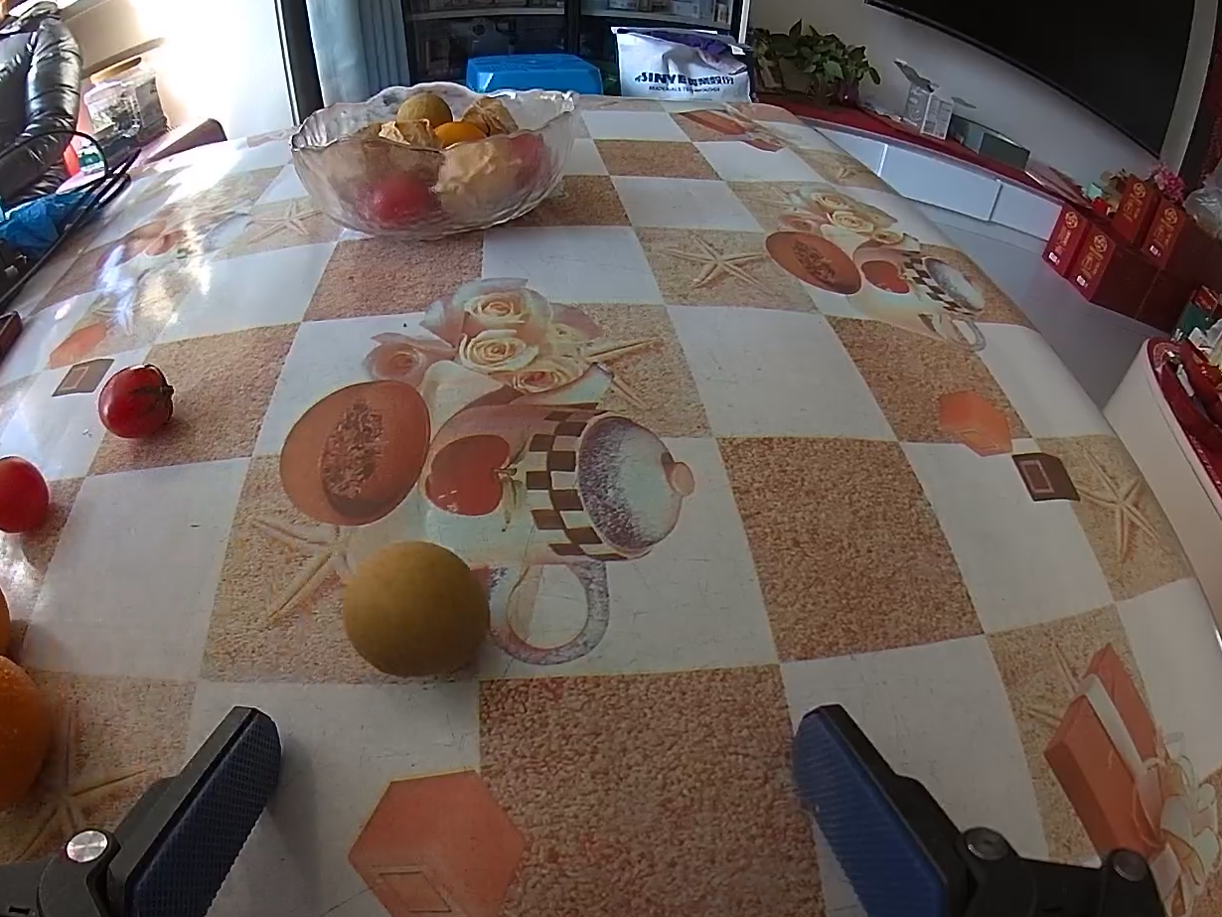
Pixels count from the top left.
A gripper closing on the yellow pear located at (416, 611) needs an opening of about 2.7cm.
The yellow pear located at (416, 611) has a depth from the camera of 10.3cm.
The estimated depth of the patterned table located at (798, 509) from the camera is 14.4cm.
